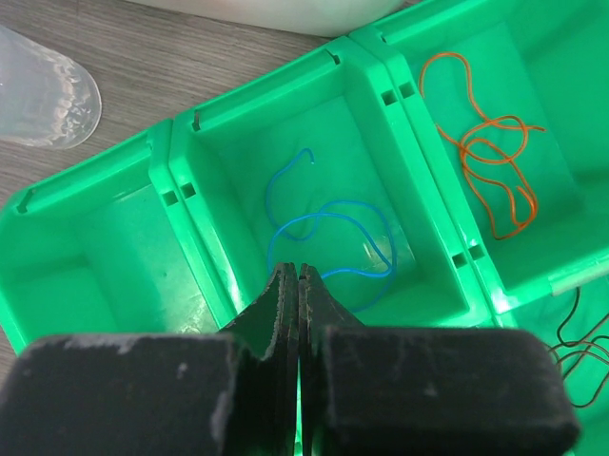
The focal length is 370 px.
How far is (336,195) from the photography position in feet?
0.867

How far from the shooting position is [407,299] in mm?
235

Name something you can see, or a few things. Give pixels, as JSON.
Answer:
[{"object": "sorted blue cable", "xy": [328, 207]}, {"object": "orange cable", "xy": [495, 123]}]

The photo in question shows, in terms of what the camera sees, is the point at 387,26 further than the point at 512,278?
Yes

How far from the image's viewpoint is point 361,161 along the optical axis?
0.261 metres

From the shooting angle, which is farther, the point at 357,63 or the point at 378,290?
the point at 378,290

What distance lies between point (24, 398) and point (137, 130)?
0.269m

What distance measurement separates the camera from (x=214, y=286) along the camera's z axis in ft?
0.624

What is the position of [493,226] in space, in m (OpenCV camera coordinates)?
(0.130, -0.002, 0.258)

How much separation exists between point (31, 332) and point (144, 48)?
19.6cm

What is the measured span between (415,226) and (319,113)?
104 mm

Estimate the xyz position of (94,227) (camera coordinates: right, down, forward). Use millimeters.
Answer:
(-153, -2, 268)

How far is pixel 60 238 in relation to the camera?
0.252 m

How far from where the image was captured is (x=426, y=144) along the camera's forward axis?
185 millimetres

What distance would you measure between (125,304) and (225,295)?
124 mm

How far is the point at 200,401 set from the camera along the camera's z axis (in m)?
0.031

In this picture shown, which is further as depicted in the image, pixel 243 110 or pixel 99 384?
pixel 243 110

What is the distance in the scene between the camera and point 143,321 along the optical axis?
0.274 meters
